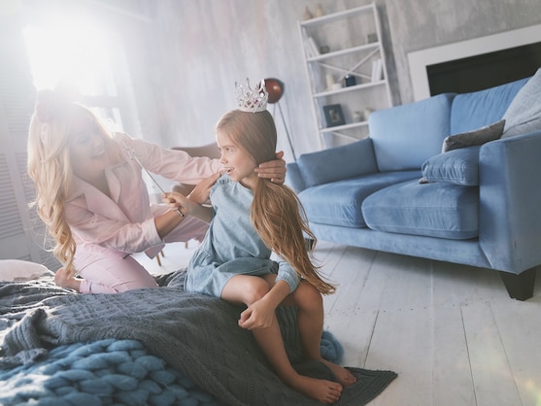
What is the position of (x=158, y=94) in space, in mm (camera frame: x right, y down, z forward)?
(-1276, -1238, 5801)

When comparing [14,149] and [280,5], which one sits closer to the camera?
[14,149]

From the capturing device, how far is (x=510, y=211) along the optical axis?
1804 mm

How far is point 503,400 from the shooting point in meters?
1.23

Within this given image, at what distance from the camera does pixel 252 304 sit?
1.32 metres

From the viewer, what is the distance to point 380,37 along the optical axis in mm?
4543

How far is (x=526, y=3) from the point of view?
420 centimetres

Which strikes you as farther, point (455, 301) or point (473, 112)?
point (473, 112)

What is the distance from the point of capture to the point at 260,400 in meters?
1.22

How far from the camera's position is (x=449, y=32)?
14.7 ft

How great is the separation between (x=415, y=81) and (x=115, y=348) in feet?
13.7

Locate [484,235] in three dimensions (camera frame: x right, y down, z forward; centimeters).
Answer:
(82, 12, 192)

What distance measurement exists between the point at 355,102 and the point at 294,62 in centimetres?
77

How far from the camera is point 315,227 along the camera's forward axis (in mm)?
3124

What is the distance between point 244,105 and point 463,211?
1.04 metres

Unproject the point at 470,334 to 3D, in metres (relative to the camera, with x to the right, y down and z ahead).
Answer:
(0.65, 0.43, 1.64)

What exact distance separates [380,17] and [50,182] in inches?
153

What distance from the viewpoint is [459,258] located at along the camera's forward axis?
207cm

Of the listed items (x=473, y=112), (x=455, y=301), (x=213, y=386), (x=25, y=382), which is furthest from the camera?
(x=473, y=112)

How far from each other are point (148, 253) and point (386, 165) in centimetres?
189

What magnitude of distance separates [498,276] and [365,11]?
3323mm

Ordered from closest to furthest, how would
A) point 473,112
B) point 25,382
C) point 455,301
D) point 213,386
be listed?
1. point 25,382
2. point 213,386
3. point 455,301
4. point 473,112
